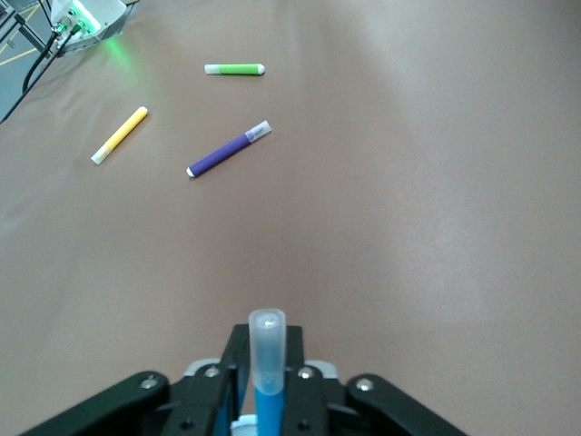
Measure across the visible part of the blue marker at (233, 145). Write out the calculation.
Physical size ≈ 13.2 cm
Endpoints: (188, 174), (269, 124)
Apparent size = √((269 - 188)² + (174 - 124)²) = 95 px
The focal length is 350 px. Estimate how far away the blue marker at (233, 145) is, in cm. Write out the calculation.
Distance = focal length · physical size / apparent size = 350 · 13.2 / 95 = 48.6 cm
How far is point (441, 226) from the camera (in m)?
0.330
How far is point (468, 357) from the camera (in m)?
0.265
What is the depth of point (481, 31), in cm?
46.1
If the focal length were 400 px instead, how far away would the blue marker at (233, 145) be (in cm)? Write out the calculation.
Distance = focal length · physical size / apparent size = 400 · 13.2 / 95 = 55.6 cm
